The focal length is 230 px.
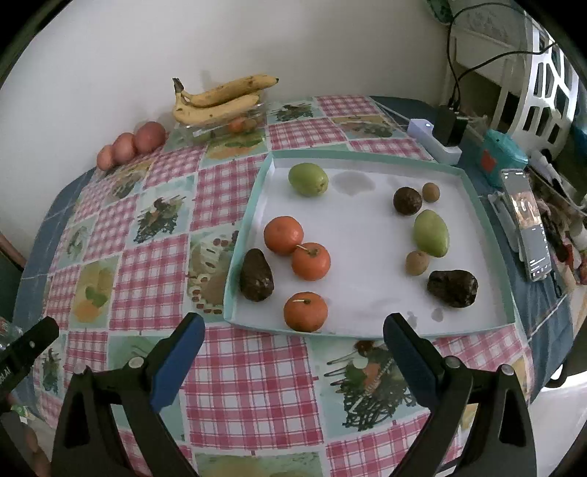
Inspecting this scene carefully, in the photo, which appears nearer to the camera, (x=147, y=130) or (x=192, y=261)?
(x=192, y=261)

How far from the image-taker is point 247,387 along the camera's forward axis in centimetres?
17.0

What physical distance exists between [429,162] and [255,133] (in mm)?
304

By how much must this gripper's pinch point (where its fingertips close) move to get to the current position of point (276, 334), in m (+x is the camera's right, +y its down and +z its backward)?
(-0.016, 0.037, -0.063)

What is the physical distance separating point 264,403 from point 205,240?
0.193m

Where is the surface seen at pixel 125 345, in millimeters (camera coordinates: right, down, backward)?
(-196, 110, -194)

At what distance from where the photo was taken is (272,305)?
20.7cm

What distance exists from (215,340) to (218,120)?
35.9 centimetres

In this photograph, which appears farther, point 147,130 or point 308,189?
point 147,130

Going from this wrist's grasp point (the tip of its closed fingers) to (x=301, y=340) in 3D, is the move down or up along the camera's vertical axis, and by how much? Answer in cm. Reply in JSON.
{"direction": "down", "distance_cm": 4.3}

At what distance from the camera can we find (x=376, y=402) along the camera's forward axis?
151mm

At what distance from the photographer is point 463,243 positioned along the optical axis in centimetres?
21.7

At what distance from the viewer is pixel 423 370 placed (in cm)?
6.3

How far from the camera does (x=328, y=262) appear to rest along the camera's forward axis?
200mm

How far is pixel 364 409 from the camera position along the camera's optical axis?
5.88 inches

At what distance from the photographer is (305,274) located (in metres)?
0.199

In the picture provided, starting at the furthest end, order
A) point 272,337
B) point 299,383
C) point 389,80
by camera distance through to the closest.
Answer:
point 389,80
point 272,337
point 299,383

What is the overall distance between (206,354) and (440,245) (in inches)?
10.00

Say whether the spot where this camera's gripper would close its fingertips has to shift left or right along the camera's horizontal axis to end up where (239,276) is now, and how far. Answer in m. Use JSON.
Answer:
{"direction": "left", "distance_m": 0.052}

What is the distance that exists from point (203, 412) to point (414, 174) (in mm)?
386

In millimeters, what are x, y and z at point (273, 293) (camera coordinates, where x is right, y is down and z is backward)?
(-18, 40, -213)

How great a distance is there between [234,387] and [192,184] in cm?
29.1

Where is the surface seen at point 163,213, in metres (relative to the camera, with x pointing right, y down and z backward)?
(-0.196, -0.058, -0.297)

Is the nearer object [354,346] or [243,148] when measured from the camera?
[354,346]

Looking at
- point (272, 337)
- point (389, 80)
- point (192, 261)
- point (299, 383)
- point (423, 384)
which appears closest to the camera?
point (423, 384)

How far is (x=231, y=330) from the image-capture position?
20.1 centimetres

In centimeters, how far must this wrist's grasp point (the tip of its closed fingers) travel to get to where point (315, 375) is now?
8.4
